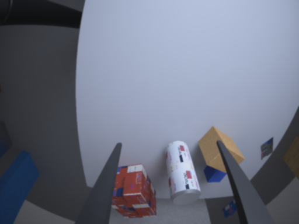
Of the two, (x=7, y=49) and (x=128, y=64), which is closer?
(x=128, y=64)

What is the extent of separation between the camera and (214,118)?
11.06 inches

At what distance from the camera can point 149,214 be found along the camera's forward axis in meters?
0.317

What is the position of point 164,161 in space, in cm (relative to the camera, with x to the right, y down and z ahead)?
(3.6, 12.4, 33.8)

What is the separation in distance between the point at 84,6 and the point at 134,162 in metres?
0.361

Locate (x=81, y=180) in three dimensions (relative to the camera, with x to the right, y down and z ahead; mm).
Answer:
(-970, 979, 1699)

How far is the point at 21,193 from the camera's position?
1.213 meters

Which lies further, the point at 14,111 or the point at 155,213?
the point at 14,111

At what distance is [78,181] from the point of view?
173.1cm

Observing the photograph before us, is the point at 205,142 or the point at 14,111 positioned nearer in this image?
the point at 205,142

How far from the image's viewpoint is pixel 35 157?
1.559 m

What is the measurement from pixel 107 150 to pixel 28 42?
1390mm

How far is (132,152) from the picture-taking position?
0.325 meters

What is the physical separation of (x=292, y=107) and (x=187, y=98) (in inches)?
13.93

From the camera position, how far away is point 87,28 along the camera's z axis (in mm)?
200

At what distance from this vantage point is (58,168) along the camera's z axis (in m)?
1.616

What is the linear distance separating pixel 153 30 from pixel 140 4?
0.167 feet
